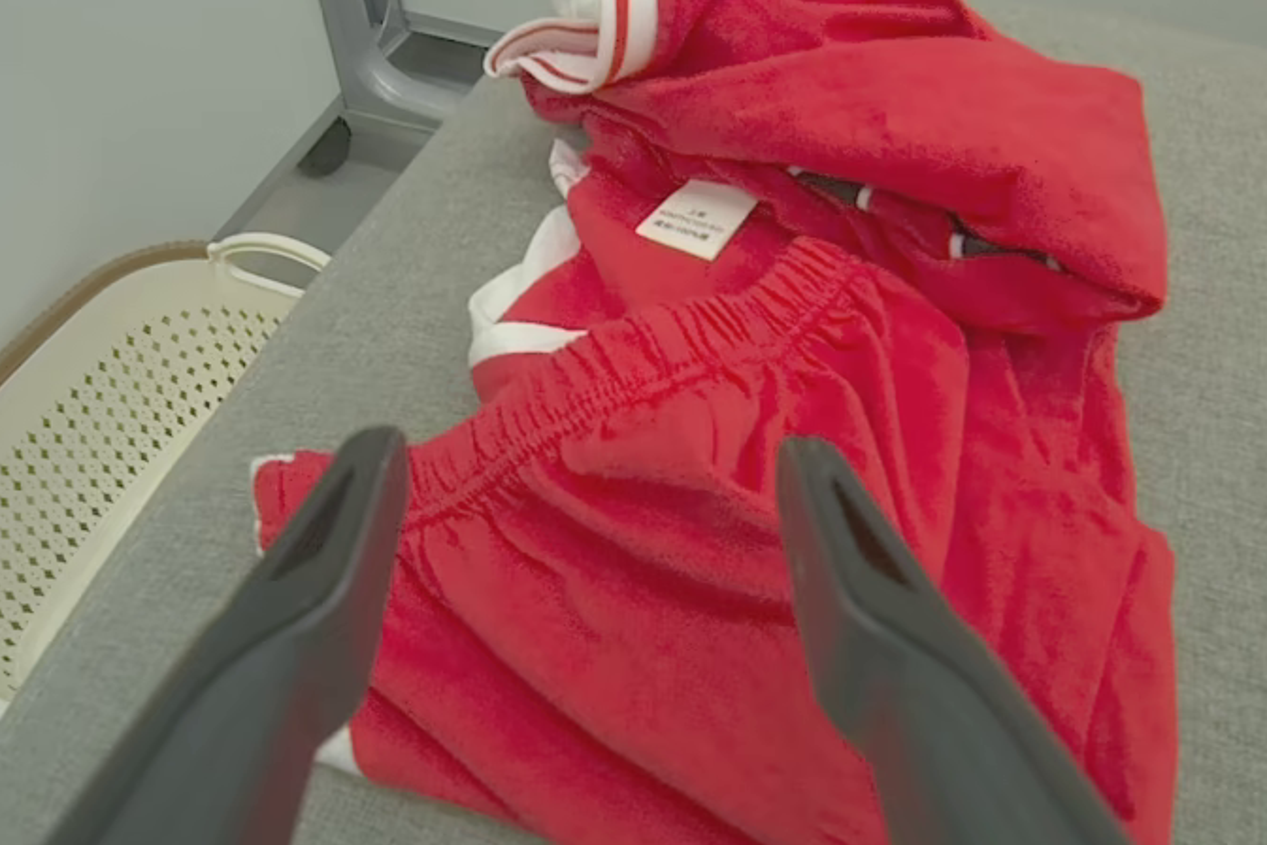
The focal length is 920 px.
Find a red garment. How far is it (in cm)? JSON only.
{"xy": [592, 706], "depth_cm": 16.3}
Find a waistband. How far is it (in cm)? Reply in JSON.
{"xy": [677, 344], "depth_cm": 17.6}
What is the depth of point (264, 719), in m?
0.07
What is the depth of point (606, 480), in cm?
16.3
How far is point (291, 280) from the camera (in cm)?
62.9
